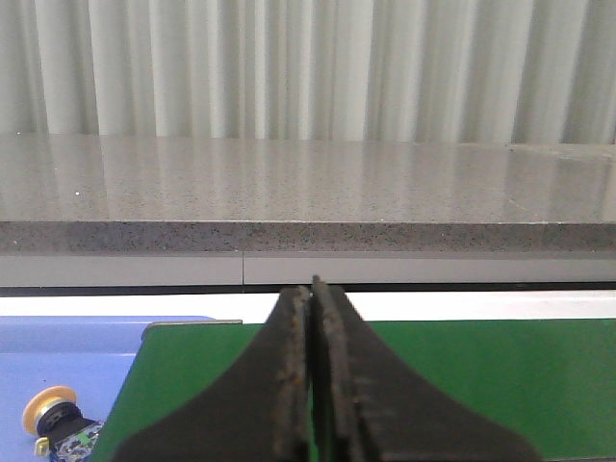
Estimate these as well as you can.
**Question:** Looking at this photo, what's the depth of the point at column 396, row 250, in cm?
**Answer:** Looks like 59 cm.

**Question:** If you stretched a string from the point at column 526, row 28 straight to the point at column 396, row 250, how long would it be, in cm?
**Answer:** Looks like 77 cm.

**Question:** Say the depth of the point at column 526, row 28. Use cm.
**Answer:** It's 108 cm away.

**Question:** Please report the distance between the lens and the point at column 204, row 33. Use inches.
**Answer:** The point at column 204, row 33 sits about 43 in away.

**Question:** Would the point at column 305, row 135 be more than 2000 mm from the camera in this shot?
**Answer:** no

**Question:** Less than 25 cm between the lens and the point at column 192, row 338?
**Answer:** no

